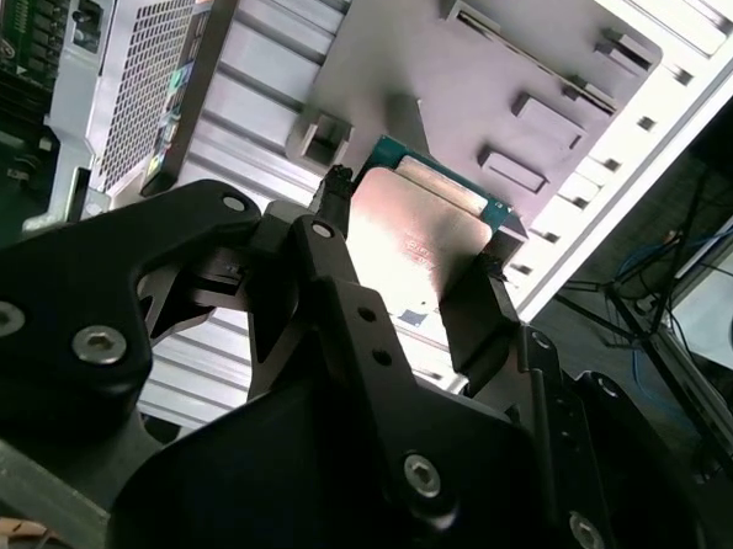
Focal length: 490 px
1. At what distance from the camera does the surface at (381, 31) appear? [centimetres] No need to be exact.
~35 cm.
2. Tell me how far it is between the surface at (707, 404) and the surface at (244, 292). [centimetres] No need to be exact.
~137 cm.
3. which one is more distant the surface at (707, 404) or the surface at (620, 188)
The surface at (707, 404).
